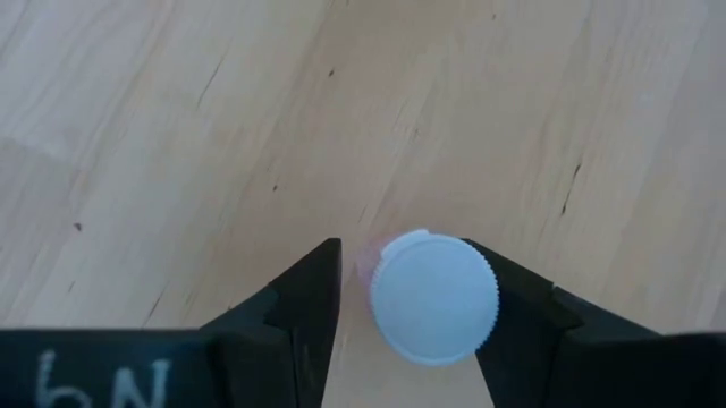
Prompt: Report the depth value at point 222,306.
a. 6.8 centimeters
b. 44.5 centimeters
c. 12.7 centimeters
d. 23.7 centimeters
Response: c

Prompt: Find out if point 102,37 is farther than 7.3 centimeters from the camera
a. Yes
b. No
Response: a

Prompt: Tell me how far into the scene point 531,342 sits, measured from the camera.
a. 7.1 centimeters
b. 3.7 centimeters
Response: a

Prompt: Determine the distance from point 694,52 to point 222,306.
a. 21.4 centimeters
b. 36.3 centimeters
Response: a

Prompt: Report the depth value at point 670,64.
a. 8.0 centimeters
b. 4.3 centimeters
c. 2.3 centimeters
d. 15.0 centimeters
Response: d

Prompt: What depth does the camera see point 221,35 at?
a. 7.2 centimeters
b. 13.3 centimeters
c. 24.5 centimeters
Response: b

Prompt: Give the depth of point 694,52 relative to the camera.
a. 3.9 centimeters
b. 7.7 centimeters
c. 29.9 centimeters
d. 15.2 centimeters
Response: d

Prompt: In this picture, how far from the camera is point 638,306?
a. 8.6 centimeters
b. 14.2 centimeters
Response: b

